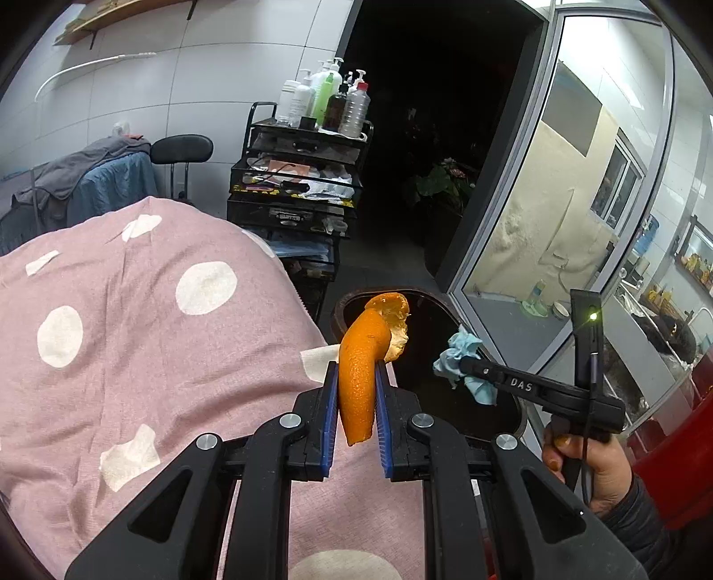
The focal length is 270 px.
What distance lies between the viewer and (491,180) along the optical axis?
131.1 cm

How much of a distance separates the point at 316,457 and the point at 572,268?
253.2 centimetres

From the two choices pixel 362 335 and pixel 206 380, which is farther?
pixel 206 380

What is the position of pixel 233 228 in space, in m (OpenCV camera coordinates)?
(-0.181, -0.104, 0.362)

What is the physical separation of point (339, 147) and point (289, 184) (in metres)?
0.21

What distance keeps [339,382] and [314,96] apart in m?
0.90

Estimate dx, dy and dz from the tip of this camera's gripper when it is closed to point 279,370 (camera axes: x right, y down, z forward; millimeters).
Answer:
(-54, 14, 48)

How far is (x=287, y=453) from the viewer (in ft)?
0.21

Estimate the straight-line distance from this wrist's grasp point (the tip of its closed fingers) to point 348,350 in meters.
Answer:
0.02

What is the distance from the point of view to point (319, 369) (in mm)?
201

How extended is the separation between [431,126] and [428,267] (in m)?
1.44

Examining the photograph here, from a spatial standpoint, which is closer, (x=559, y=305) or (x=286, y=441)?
(x=286, y=441)

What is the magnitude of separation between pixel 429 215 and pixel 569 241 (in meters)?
1.19

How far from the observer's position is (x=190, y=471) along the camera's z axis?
0.05m

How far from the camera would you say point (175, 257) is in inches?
10.04

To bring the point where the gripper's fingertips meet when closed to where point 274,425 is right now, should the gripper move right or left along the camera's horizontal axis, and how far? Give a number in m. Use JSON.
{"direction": "left", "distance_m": 0.024}

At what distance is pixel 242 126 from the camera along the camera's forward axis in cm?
96.5

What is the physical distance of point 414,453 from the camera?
0.219 ft

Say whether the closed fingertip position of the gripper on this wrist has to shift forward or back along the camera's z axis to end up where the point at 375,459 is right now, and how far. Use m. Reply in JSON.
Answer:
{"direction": "forward", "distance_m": 0.033}

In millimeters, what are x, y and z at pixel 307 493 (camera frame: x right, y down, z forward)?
(-29, 113, 129)

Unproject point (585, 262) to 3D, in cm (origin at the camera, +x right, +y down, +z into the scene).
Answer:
(200.4, -32.4, 177.2)

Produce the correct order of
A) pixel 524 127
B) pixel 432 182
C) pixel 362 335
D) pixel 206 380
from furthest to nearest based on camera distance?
pixel 432 182 > pixel 524 127 > pixel 206 380 > pixel 362 335

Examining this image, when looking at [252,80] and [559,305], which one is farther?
[559,305]

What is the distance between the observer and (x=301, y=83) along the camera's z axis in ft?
2.17

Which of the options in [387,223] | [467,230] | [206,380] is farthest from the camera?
[387,223]

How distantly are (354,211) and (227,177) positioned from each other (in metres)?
0.83

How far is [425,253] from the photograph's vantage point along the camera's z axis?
7.226 ft
